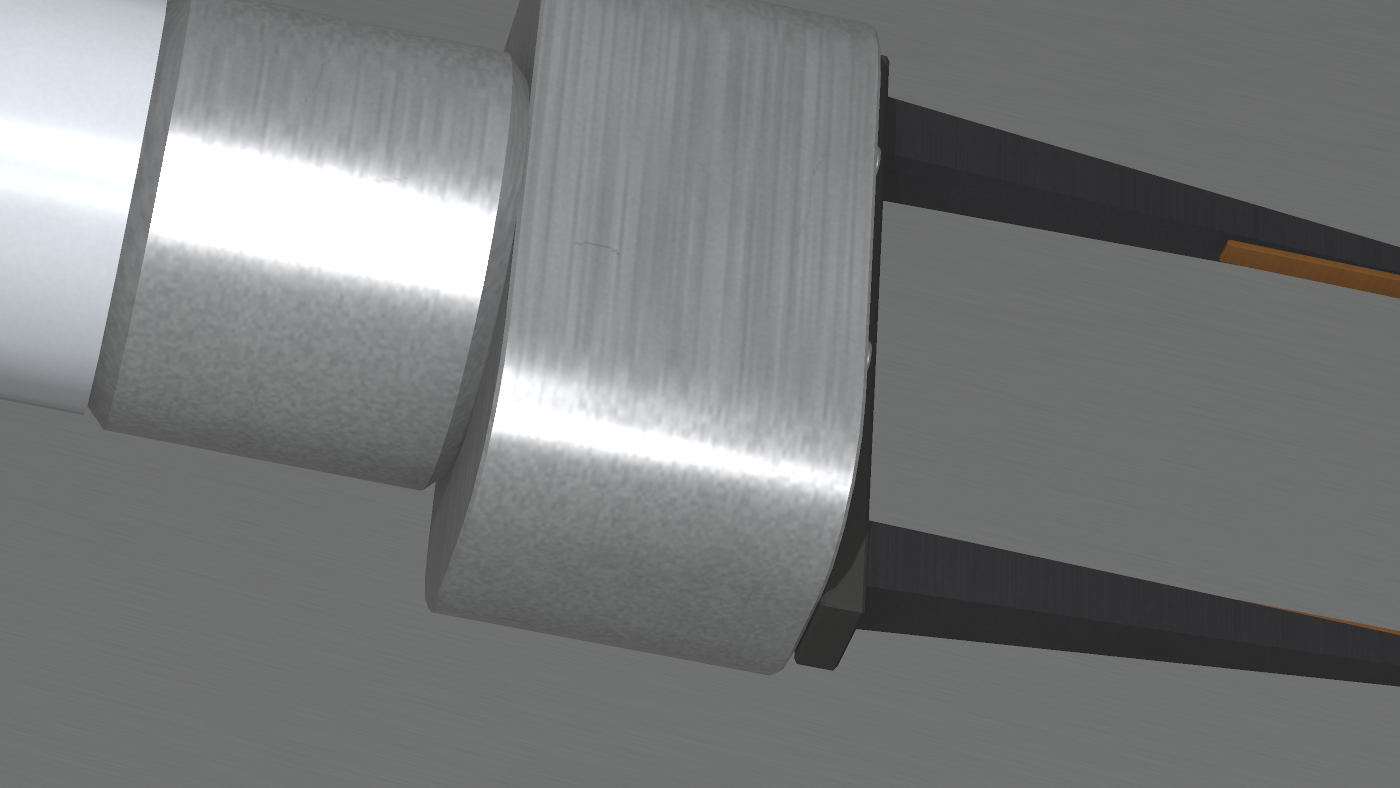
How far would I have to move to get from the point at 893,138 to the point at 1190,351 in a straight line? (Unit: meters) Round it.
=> 1.5
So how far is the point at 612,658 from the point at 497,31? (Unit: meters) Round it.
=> 0.4
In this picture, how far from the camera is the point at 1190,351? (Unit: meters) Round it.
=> 2.1
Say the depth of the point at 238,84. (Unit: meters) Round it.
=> 0.6
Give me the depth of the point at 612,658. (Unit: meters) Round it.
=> 1.9
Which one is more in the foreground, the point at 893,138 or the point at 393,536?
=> point at 893,138
